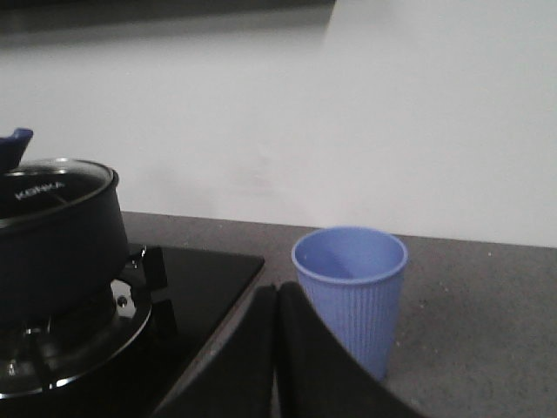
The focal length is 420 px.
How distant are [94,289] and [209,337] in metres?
0.109

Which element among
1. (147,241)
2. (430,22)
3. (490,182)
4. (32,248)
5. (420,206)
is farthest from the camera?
(147,241)

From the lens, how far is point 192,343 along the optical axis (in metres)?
0.377

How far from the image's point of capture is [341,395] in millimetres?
61

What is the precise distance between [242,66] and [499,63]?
0.289 meters

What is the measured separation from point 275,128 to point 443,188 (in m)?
0.219

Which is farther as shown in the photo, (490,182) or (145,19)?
(145,19)

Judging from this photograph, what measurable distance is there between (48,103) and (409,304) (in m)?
0.593

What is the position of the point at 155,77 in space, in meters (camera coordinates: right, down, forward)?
(-0.171, -0.166, 0.579)

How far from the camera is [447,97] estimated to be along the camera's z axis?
467 millimetres

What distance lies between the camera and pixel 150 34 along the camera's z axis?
0.558 m

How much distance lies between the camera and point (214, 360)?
7.0 centimetres

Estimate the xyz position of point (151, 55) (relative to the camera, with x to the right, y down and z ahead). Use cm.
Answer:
(-17.2, -19.2, 56.8)

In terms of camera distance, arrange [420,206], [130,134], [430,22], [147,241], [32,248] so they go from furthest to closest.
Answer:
[130,134] → [147,241] → [420,206] → [430,22] → [32,248]

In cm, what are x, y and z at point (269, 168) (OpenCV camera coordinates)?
(-1.7, -4.3, 57.5)

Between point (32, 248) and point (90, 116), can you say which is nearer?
point (32, 248)

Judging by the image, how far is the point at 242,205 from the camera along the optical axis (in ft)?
2.013

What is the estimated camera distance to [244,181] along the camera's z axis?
0.596 m

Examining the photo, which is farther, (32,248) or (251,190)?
(251,190)

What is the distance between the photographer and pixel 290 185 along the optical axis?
57.4 cm

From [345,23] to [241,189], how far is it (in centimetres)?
25.6

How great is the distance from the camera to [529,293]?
16.42 inches

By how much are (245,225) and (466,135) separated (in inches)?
12.07
